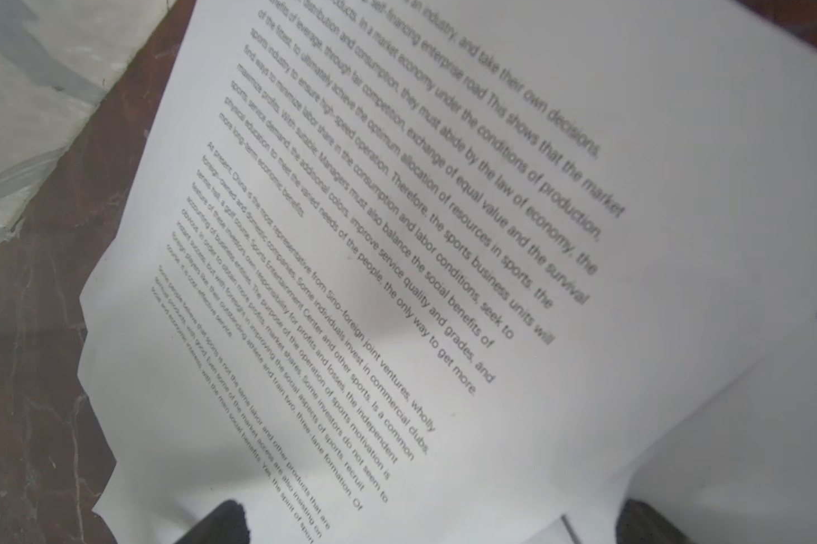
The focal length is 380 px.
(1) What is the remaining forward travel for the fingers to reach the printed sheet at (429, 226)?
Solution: 5.1 cm in the pointing direction.
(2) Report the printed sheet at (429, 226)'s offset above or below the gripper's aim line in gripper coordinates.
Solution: The gripper should go 5.5 cm up.
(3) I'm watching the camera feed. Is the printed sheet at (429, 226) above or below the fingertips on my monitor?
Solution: In the picture, the printed sheet at (429, 226) is above the fingertips.
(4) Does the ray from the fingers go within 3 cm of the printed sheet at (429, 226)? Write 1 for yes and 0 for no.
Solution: 0
